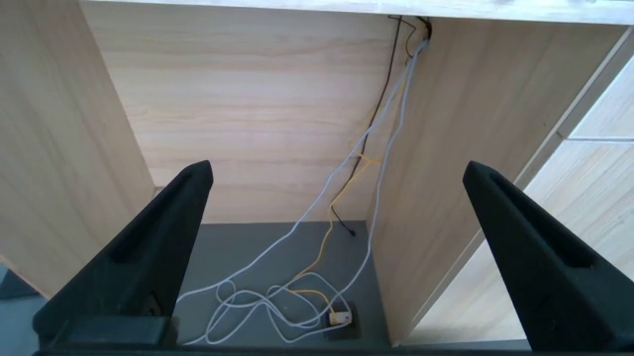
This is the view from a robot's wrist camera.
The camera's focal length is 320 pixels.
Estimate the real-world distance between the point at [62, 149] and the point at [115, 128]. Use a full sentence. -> The vector from the point at [62, 149] to the point at [115, 128] has a length of 19.4 centimeters.
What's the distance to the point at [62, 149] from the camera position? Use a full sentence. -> The z-distance from the camera to the point at [62, 149] is 61.2 centimeters.
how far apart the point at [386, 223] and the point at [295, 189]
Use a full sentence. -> The actual distance between the point at [386, 223] and the point at [295, 189] is close to 31.2 centimeters.
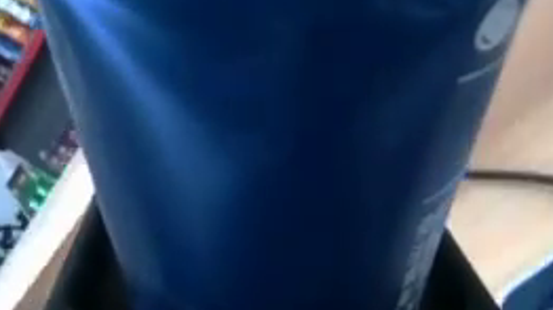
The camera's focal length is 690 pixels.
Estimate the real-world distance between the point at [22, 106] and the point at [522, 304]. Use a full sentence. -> The vector from the point at [22, 106] to the point at [522, 304] has a length of 211.9 centimeters.
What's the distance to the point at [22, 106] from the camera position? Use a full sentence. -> The z-distance from the camera to the point at [22, 106] is 213.5 centimeters.
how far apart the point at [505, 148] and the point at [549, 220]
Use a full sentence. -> The actual distance between the point at [505, 148] and the point at [549, 220] is close to 6.7 centimeters.
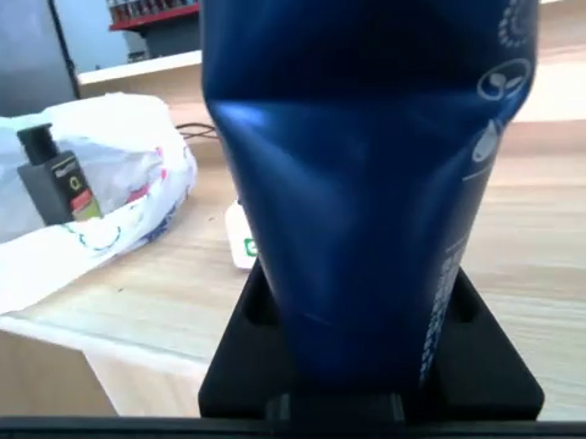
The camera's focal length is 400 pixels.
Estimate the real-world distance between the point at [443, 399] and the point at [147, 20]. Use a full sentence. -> The vector from the point at [443, 399] to the point at [147, 20] has a length of 245.0 centimeters.
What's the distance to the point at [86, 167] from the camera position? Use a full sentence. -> The z-distance from the camera to the point at [86, 167] is 57.0 centimeters.
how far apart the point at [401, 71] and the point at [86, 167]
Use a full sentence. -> The actual distance between the point at [401, 71] and the point at [86, 167] is close to 60.9 centimeters.
